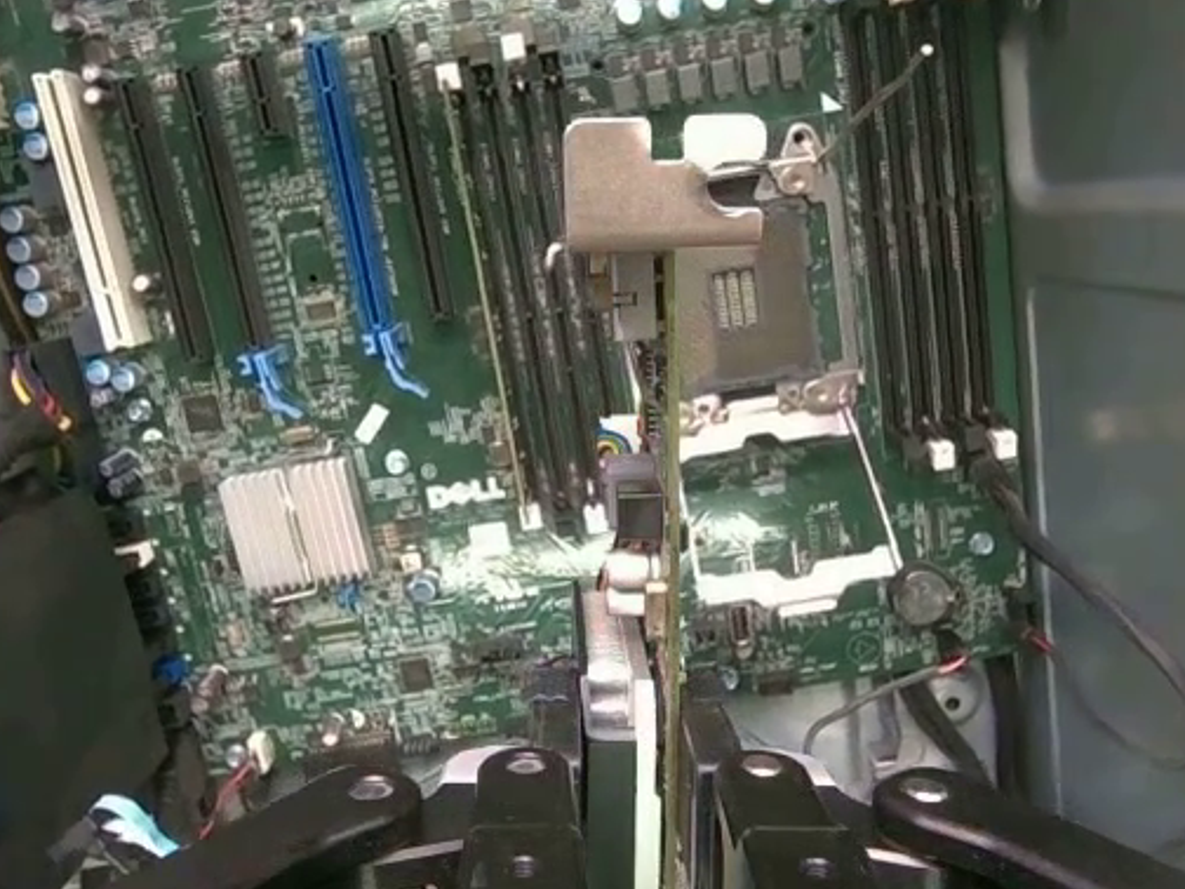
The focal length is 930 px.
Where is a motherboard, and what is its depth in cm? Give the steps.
Position in the image: (280, 149)
Edges: (82, 361), (1000, 200)
Size in the image = sqrt((1000 - 82)^2 + (361 - 200)^2) = 932 px
Actual size: about 30.6 cm
Distance = focal length * actual size / size in the image = 930 * 30.6 / 932 = 30.5 cm
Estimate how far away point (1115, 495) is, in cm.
26.7
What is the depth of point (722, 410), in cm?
30.8
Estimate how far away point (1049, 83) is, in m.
0.272
